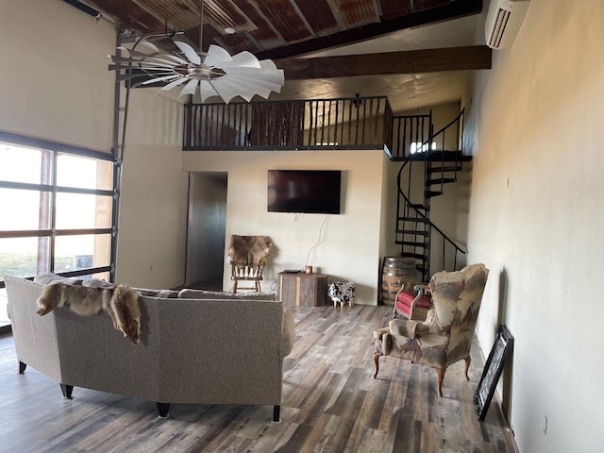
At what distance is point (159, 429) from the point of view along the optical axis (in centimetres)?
262

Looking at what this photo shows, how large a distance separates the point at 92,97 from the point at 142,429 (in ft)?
14.8

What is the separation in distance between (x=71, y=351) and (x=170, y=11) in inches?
181

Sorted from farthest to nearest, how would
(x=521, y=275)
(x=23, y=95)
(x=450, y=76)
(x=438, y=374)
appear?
(x=450, y=76), (x=23, y=95), (x=438, y=374), (x=521, y=275)

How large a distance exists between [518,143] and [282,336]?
7.54ft

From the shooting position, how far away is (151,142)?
6.56 meters

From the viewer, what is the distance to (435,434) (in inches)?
105

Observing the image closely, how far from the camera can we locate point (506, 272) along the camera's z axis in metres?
3.35

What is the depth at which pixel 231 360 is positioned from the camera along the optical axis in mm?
2672

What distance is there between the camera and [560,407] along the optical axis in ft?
6.05

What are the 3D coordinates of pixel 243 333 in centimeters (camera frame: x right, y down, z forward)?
(-38, 71, 263)

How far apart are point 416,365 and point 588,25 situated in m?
3.19

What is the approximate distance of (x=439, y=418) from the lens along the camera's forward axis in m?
2.90

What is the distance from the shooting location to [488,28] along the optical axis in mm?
3559

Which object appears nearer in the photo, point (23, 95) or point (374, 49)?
point (23, 95)

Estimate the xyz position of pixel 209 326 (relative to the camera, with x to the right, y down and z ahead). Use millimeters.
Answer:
(-611, 655, 2623)

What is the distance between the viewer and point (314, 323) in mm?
5371

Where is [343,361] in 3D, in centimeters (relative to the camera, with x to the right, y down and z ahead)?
(41, 135, 398)

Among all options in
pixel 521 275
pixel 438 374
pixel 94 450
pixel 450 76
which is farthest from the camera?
pixel 450 76

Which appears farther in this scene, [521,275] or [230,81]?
[230,81]

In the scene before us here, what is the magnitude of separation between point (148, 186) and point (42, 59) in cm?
236

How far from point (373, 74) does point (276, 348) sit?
13.8ft

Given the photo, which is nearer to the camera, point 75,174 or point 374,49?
point 75,174
